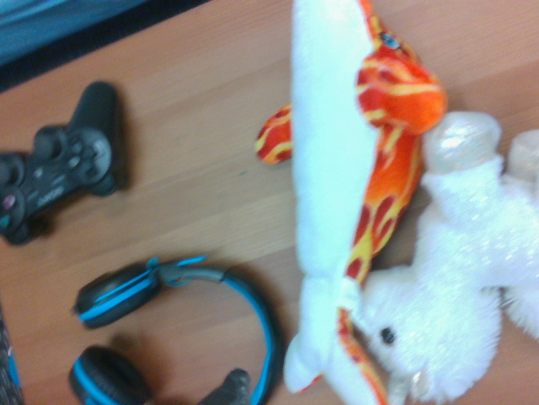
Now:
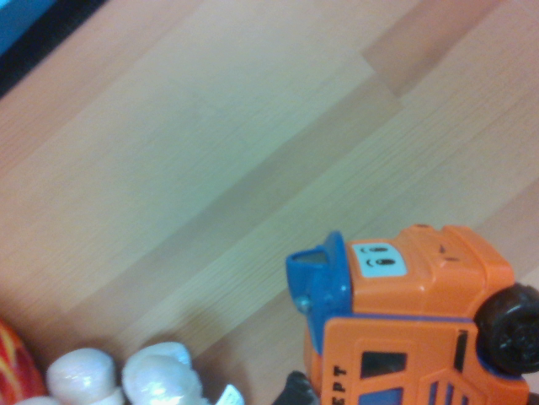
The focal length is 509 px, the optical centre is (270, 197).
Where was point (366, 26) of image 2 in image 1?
out of view
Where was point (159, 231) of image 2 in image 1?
out of view
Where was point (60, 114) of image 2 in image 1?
out of view
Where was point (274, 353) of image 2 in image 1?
out of view
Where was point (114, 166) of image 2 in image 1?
out of view
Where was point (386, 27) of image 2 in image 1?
out of view
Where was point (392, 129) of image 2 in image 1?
out of view
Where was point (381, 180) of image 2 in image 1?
out of view
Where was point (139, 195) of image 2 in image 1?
out of view
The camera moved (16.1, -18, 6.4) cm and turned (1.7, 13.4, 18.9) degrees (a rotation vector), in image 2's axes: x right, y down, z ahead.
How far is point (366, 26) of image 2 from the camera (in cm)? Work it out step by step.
In image 1: out of view, so can't triangulate
Estimated depth ≈ 33.2 cm
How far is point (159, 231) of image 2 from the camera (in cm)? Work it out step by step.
In image 1: out of view, so can't triangulate
Estimated depth ≈ 32.9 cm
